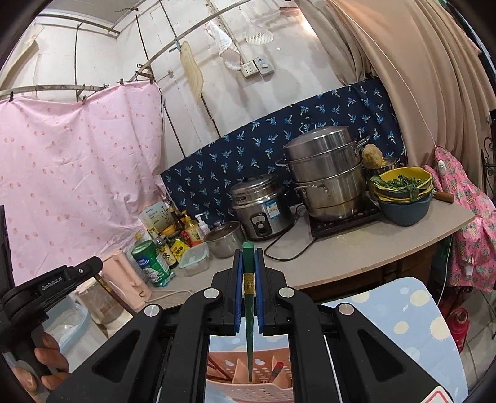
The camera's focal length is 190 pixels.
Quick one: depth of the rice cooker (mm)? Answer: 792
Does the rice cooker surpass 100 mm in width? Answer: yes
